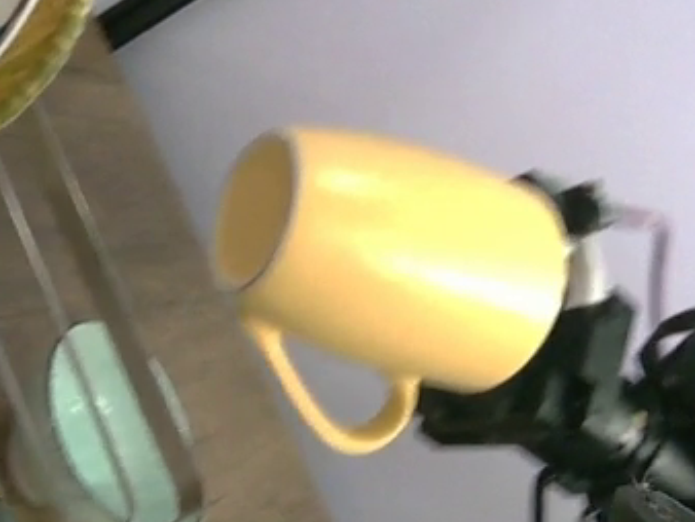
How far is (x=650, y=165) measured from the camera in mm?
709

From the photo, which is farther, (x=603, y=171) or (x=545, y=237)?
(x=603, y=171)

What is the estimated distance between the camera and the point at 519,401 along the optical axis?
0.32 meters

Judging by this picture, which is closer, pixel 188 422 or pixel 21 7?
pixel 21 7

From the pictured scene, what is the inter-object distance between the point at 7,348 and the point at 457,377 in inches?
10.75

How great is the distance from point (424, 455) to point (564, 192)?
1.482 ft

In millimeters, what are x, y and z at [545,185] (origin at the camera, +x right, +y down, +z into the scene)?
(92, -35, 380)

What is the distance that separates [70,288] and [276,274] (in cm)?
32.1

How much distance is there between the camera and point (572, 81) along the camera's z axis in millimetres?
720

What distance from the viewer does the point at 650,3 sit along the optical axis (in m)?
0.70

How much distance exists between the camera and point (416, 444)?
0.77m

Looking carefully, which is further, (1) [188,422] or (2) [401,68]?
(2) [401,68]

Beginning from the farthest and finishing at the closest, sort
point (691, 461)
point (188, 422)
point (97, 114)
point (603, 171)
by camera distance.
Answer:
point (603, 171) > point (97, 114) > point (188, 422) > point (691, 461)

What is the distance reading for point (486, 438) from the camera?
1.136 feet

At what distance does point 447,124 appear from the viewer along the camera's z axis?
0.75 metres

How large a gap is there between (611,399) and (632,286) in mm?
422

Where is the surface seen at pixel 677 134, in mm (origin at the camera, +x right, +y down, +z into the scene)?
(283, -109, 702)

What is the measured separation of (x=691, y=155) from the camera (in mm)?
699

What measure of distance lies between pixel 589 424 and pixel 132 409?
21.0 cm

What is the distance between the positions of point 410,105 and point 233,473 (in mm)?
369

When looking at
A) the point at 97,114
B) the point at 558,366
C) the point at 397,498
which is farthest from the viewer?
the point at 397,498

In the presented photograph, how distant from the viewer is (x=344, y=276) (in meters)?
0.24

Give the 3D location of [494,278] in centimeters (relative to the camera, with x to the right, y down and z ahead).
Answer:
(4.6, 0.5, 25.9)
